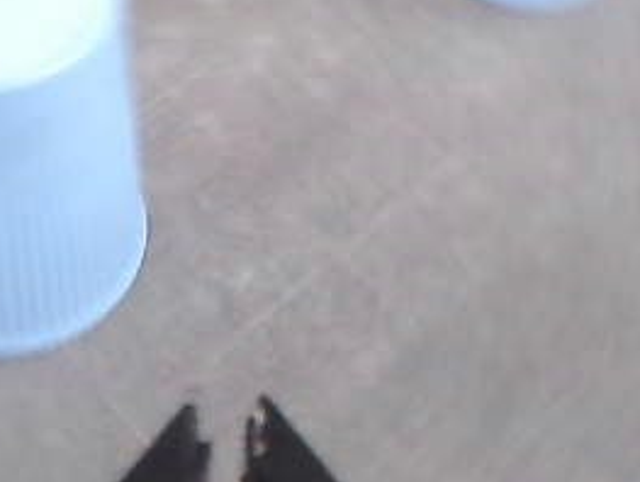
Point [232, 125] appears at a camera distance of 37 cm.
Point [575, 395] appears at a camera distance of 34 cm.
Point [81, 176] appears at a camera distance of 27 cm.
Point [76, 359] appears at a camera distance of 32 cm.
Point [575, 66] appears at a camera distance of 41 cm.
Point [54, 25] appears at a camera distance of 24 cm.
